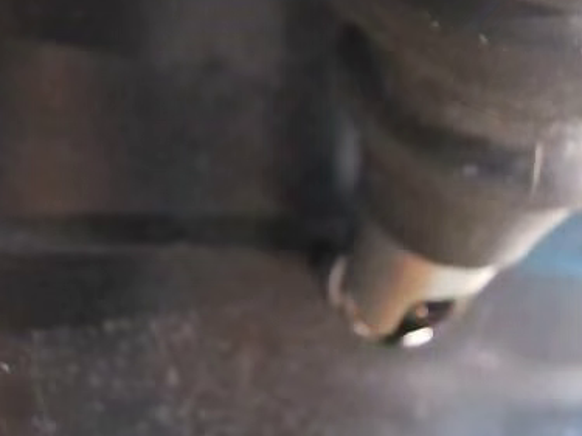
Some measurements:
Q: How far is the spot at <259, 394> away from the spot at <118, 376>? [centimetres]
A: ~3.1cm
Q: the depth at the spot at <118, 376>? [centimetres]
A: ~9.9cm
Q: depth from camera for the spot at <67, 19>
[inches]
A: ~2.9in
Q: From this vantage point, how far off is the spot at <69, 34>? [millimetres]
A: ~74mm
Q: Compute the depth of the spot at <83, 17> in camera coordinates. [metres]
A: ~0.073m
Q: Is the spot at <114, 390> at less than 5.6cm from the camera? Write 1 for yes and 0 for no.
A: 0
